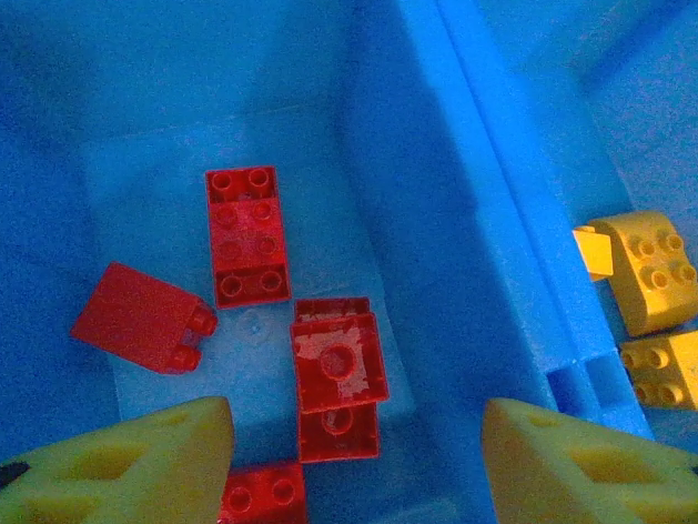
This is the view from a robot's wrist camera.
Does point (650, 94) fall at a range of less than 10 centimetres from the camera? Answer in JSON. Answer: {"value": false}
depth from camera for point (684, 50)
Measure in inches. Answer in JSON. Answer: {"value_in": 7.7}
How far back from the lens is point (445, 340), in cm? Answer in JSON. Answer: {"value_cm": 14.5}
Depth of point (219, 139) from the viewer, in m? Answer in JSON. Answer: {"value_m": 0.219}
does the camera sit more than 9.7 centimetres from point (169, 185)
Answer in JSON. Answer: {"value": true}
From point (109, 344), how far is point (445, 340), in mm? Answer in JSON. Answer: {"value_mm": 123}
